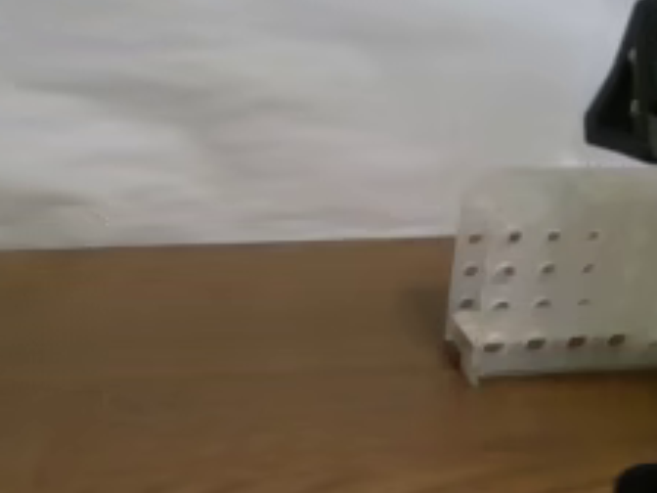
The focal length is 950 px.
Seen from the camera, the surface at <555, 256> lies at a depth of 47.7 cm.
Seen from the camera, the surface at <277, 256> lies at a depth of 62.5 cm.
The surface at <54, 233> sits 62.1 cm from the camera.
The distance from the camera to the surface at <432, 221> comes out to 66.4 cm.
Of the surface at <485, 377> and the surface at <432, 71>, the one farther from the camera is the surface at <432, 71>.
